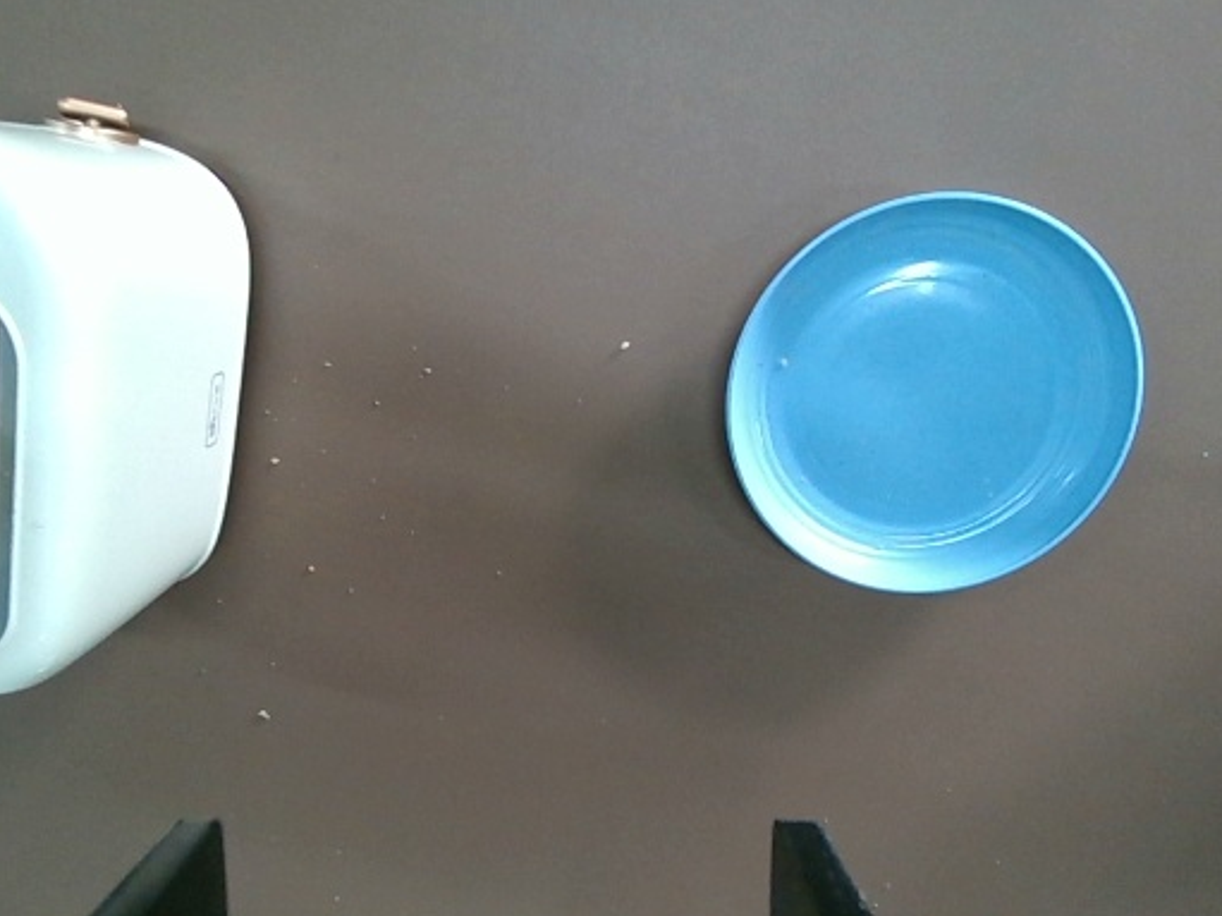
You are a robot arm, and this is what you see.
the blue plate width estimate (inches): 8
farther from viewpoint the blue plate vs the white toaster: blue plate
